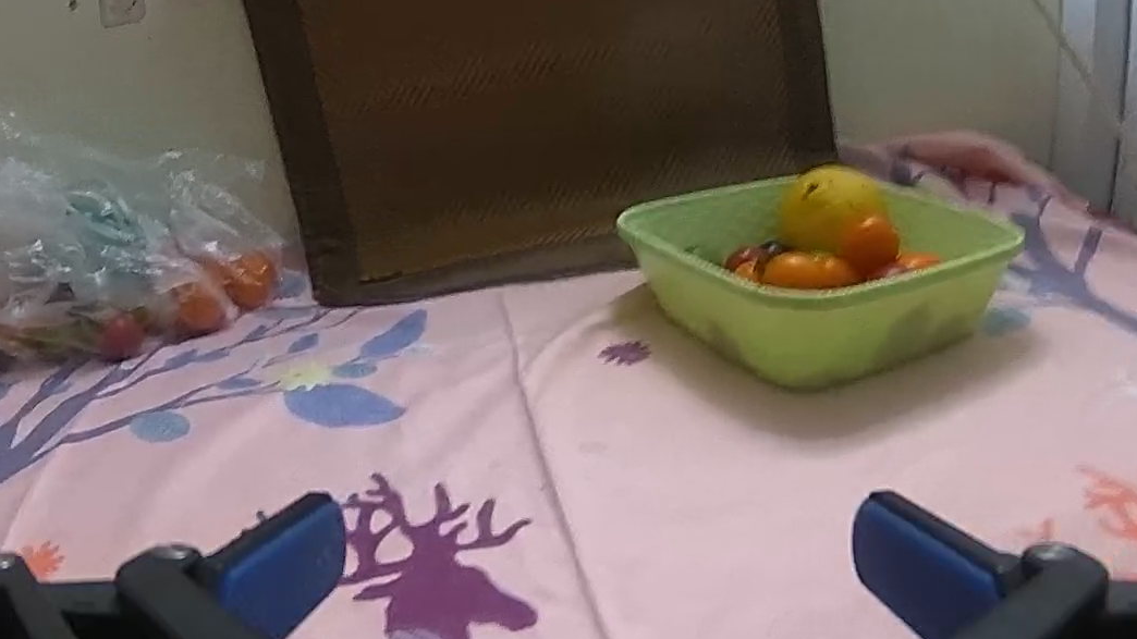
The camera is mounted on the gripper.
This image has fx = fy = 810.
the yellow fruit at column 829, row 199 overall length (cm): 6.3
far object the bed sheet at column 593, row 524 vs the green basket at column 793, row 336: green basket
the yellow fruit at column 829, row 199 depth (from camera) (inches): 17.4
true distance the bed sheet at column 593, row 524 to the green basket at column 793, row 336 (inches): 4.7
